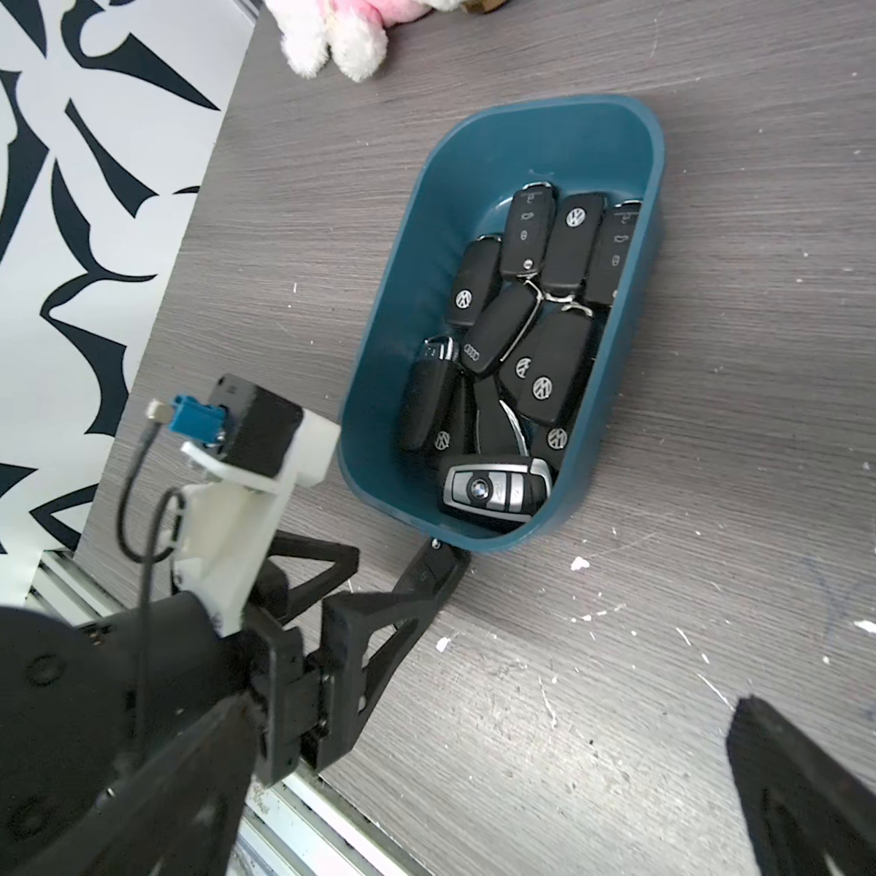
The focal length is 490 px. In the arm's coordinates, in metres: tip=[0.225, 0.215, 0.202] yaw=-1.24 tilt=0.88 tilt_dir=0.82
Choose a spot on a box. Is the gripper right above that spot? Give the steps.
Box: at (434, 196)
Spot straight below the gripper: (695, 642)
Error right in the image ≈ -0.130 m
Error up in the image ≈ 0.262 m
Image right, in the arm's axes = (cos(yaw), sin(yaw)) = (cos(-1.24), sin(-1.24)) = (0.325, -0.946)
Image up, in the arm's axes = (-sin(yaw), cos(yaw)) = (0.946, 0.325)
Move = error right * image right + error up * image up = -0.130 * (0.325, -0.946) + 0.262 * (0.946, 0.325) = (0.206, 0.208) m
Goal = tip + move = (0.225, 0.215) + (0.206, 0.208) = (0.431, 0.423) m
Length of the move = sqrt(0.206^2 + 0.208^2) = 0.293 m
Lined up (within 0.02 m)? 0.293 >= 0.02, so no
